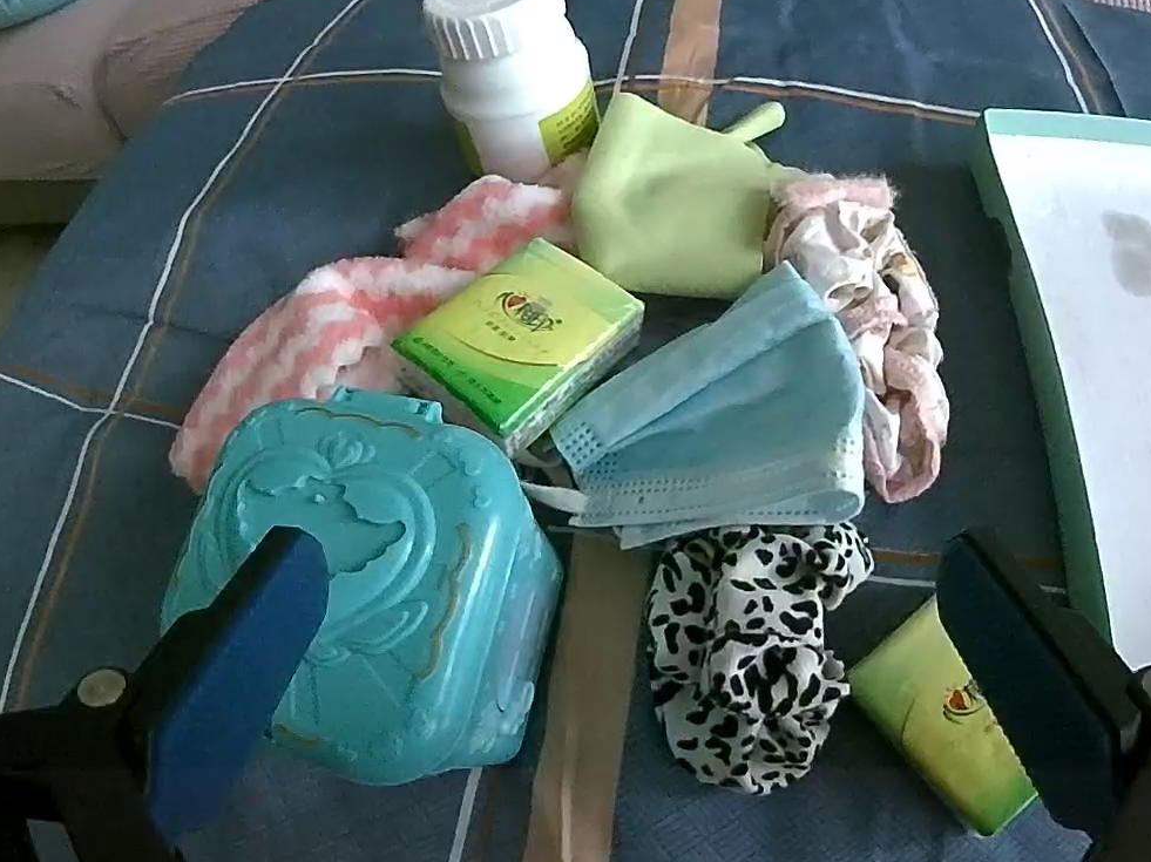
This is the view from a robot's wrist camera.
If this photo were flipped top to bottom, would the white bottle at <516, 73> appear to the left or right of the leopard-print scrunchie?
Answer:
left
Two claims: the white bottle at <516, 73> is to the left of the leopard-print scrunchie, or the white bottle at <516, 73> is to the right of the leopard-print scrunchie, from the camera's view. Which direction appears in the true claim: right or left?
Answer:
left
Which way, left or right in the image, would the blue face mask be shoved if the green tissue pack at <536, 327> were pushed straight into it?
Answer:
right
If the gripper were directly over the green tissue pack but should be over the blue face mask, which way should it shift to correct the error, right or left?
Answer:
right
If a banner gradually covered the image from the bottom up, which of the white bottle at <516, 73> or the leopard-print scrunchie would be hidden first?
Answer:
the leopard-print scrunchie
